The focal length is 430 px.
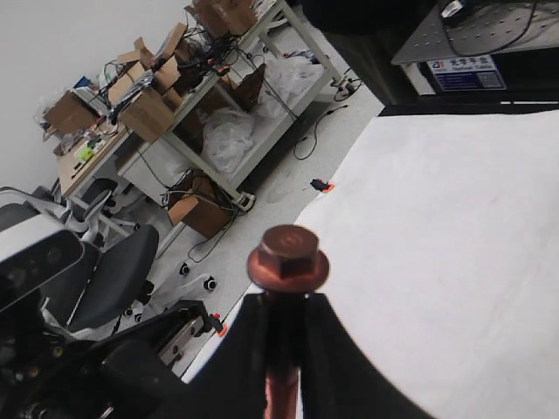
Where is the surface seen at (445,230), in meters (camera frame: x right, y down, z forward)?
(0.202, 0.049, 0.536)

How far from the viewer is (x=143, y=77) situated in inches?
93.76

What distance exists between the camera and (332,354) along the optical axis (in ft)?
0.275

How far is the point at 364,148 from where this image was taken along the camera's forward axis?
769 mm

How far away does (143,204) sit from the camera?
372.5 centimetres

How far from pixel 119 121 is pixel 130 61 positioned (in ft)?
1.758

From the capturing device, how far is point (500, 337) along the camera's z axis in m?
0.414

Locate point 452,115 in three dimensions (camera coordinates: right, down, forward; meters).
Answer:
(0.263, -0.117, 0.669)

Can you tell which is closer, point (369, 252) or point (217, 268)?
point (369, 252)

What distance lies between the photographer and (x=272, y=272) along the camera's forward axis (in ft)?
0.313

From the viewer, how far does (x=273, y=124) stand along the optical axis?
2863 millimetres

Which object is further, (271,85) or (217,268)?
(271,85)

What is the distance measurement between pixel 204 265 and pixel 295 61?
1.551 metres

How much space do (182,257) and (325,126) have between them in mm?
1268

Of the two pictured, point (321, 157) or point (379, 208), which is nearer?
point (379, 208)

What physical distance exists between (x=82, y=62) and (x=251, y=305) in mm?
3838

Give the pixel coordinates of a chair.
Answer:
(113,280)

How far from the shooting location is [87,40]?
340.9 cm
